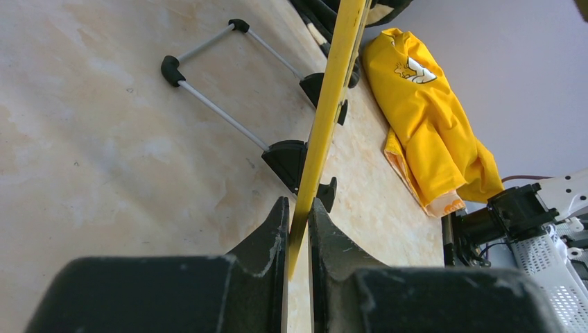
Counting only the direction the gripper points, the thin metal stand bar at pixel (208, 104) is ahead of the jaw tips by 10.7 cm.
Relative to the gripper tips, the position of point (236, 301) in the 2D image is lower.
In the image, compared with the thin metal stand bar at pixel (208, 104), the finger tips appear lower.
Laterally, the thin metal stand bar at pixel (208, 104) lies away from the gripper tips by 7.1 cm left.
